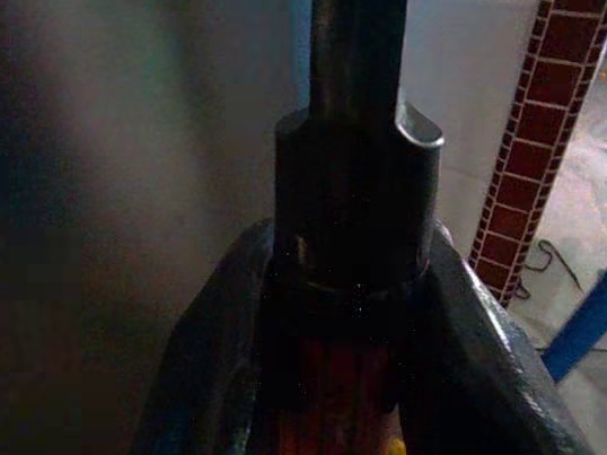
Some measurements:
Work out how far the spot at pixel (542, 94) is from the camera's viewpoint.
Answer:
The camera is 54.2 centimeters from the spot at pixel (542, 94).
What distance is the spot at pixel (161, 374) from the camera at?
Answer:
Around 6.2 centimeters.
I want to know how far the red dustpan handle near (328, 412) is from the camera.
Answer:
It's 7.6 centimeters away.
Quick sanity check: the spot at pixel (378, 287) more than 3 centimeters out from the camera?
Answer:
Yes.
